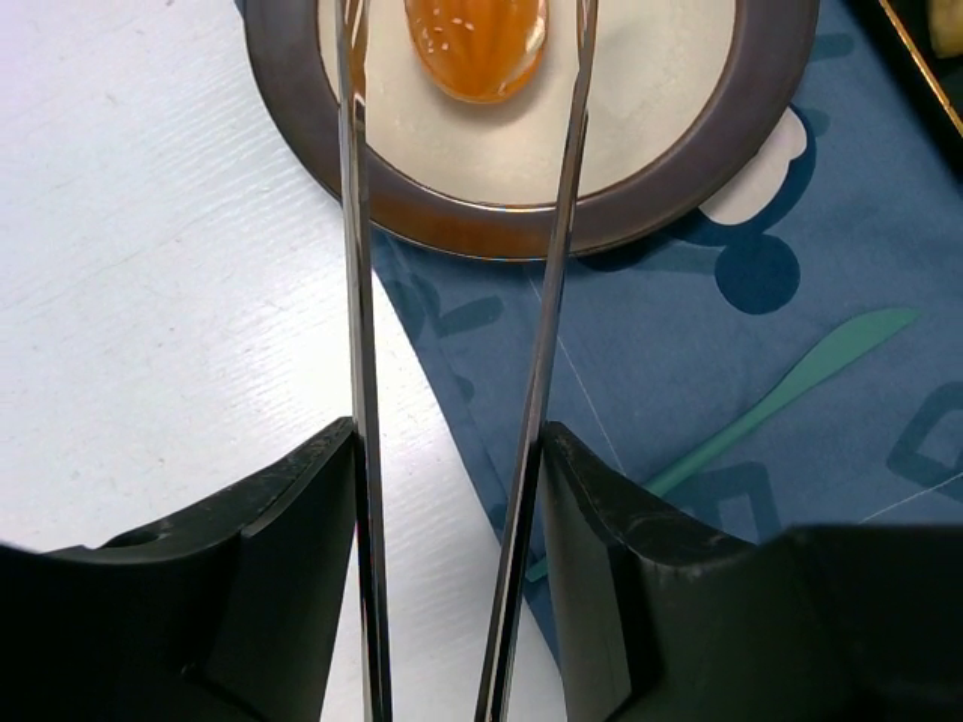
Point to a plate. (x=723, y=167)
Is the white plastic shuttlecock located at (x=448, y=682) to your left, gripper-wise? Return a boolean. I can't find the white plastic shuttlecock in this picture.
